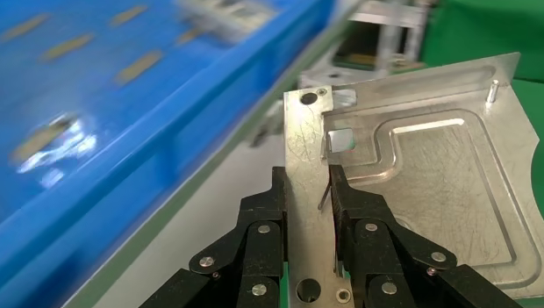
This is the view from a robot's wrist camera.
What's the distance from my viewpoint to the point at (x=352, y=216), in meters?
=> 0.124 meters
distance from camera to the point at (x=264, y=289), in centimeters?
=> 9.2 centimeters
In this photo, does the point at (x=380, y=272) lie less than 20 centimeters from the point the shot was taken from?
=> yes
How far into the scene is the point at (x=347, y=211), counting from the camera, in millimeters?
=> 126 millimeters
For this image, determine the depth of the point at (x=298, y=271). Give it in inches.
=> 5.4 inches
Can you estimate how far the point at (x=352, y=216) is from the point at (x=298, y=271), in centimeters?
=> 3.1 centimeters
